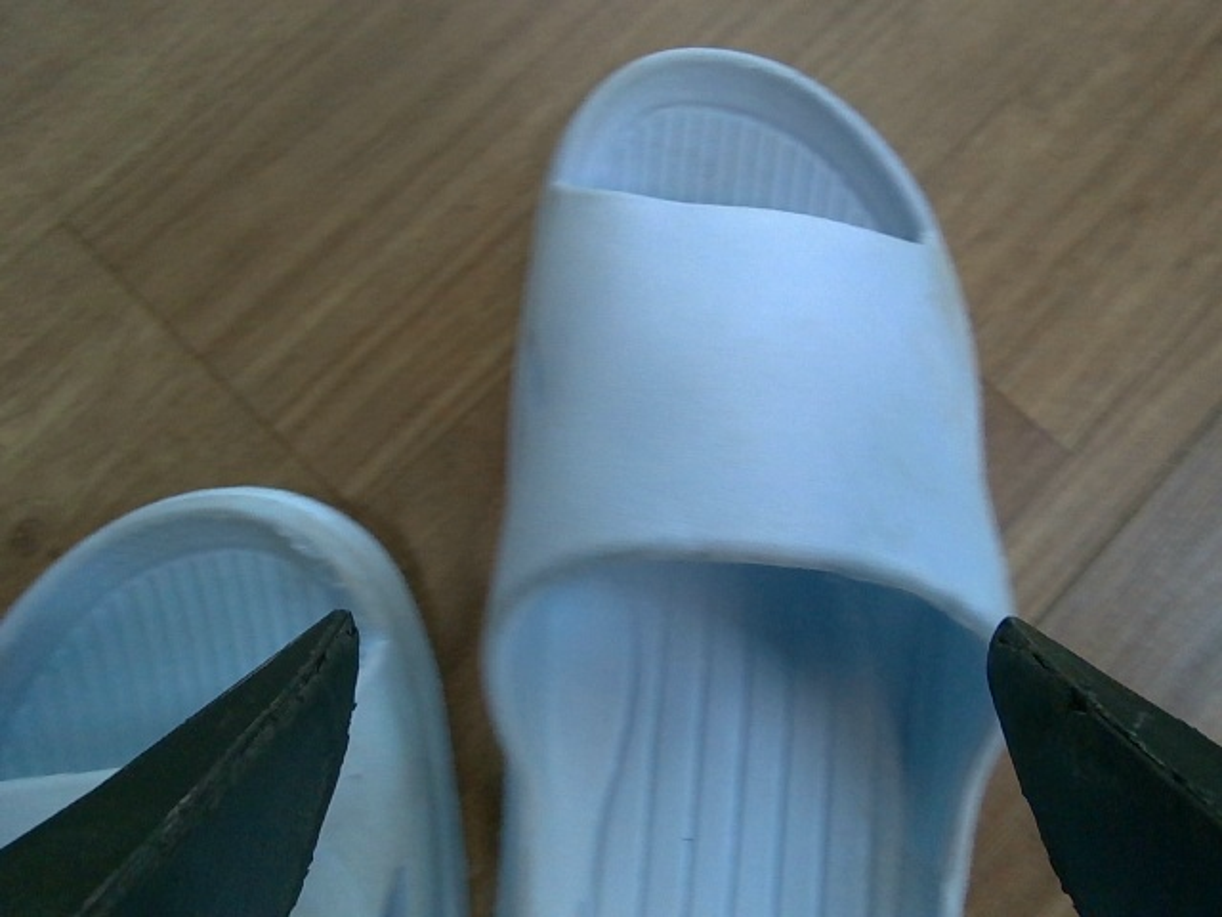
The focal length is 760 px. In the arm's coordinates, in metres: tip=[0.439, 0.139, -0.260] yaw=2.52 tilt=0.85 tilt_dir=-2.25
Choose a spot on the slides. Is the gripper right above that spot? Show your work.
Slides: pixel (755, 383)
Spot straight below the gripper: (631, 664)
Gap right in the image ≈ 0.014 m
Gap up in the image ≈ 0.038 m
Image right, in the arm's axes = (cos(yaw), sin(yaw)) = (cos(2.52), sin(2.52)) = (-0.813, 0.582)
Image up, in the arm's axes = (-sin(yaw), cos(yaw)) = (-0.582, -0.813)
Move = gap right × image right + gap up × image up = 0.014 × (-0.813, 0.582) + 0.038 × (-0.582, -0.813) = (-0.033, -0.023) m
New position = tip + move = (0.439, 0.139) + (-0.033, -0.023) = (0.406, 0.116) m
Distance to move = √((-0.033)² + (-0.023)²) = 0.040 m
Lined up (within 0.02 m)? 0.040 ≥ 0.02, so no
